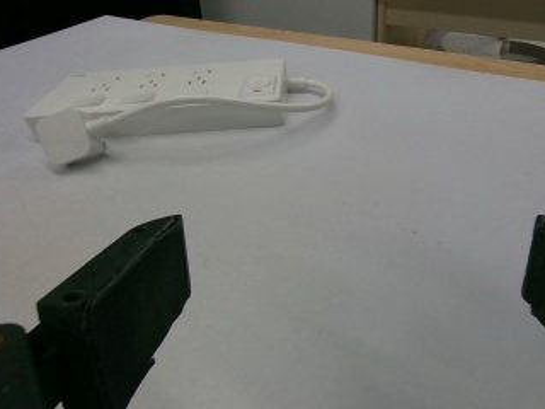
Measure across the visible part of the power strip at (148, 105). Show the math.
Real span ≈ 21.6 cm
Endpoints: (31, 128), (297, 77)
Span in pixels = √((297 − 31)² + (128 − 77)²) = 271 px
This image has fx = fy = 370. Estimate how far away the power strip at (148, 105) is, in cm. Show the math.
Distance = focal length × real span ÷ span in pixels = 370 × 21.6 ÷ 271 = 29.5 cm
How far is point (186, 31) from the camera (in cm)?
52.1
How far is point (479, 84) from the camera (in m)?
0.343
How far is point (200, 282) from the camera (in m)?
0.192
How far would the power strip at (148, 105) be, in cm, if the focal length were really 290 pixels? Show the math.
Distance = focal length × real span ÷ span in pixels = 290 × 21.6 ÷ 271 = 23.1 cm
